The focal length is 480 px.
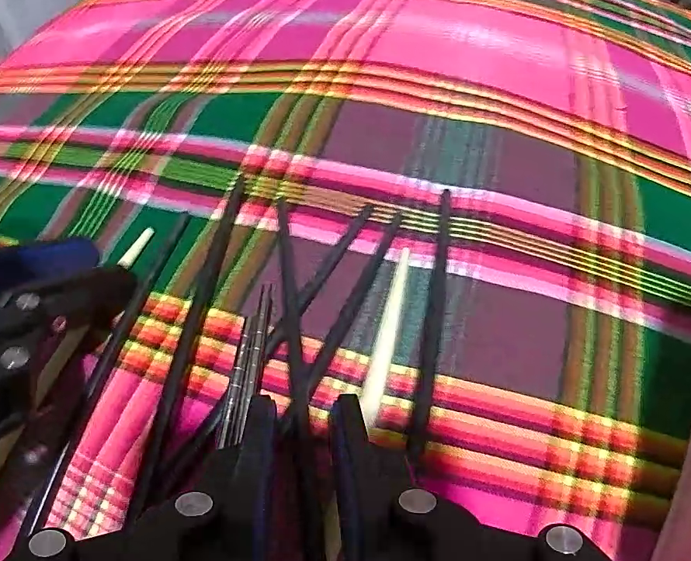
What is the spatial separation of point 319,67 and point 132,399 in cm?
17.9

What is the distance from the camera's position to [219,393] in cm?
13.9

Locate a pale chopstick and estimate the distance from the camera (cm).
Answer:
[390, 313], 15.0 cm

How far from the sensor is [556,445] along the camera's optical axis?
12.3cm

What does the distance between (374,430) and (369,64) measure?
0.177 meters

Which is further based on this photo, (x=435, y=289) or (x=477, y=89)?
(x=477, y=89)

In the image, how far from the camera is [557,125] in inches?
7.73

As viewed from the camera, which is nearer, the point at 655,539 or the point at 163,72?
the point at 655,539

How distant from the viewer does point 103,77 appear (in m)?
0.254

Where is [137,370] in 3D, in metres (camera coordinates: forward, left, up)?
(0.144, 0.067, -0.029)

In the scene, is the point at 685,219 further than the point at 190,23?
No

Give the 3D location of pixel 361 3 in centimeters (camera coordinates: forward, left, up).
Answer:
(27.8, -1.4, 18.2)

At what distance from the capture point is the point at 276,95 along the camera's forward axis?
0.215m

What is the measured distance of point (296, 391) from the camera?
0.137m

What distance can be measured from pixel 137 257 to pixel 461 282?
0.119 m

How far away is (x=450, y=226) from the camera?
6.62 inches

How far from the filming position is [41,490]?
0.119 m

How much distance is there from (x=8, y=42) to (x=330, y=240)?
4.210ft
